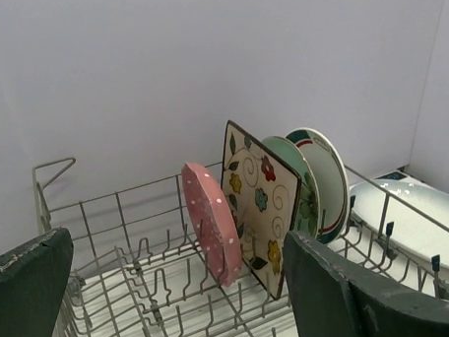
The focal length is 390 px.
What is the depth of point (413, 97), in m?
0.840
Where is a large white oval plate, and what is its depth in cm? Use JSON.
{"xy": [416, 235], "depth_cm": 71.3}
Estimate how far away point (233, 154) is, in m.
0.629
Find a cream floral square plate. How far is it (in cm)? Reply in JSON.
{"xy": [259, 183], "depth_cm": 56.7}
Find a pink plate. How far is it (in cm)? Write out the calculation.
Pixel: (211, 216)
Opposite edges: (193, 163), (232, 281)
Span in pixels = √((232 - 193)² + (281 - 163)²) = 124 px
Real span ≈ 17.7 cm
Depth = focal length · real span / span in pixels = 390 · 17.7 / 124 = 55.7 cm
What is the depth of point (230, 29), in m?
0.609
